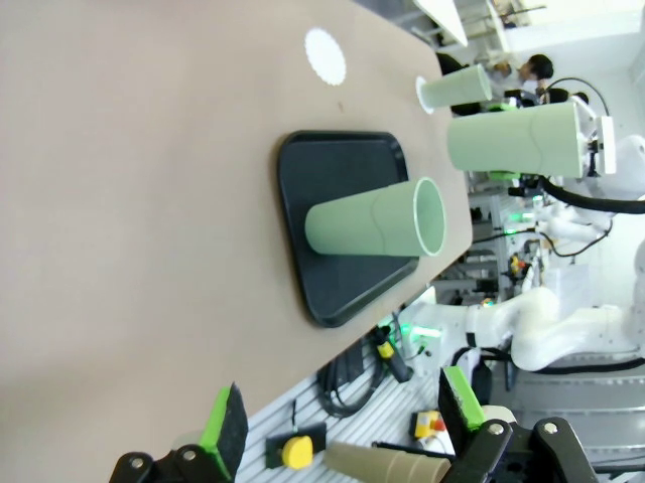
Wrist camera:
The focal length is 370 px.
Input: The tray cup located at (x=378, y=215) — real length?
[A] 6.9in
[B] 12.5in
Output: A
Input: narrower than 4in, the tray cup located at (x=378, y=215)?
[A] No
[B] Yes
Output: B
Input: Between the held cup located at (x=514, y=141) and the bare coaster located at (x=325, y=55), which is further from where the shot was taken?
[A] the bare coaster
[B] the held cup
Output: A
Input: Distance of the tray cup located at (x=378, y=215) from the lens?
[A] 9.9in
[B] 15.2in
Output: B
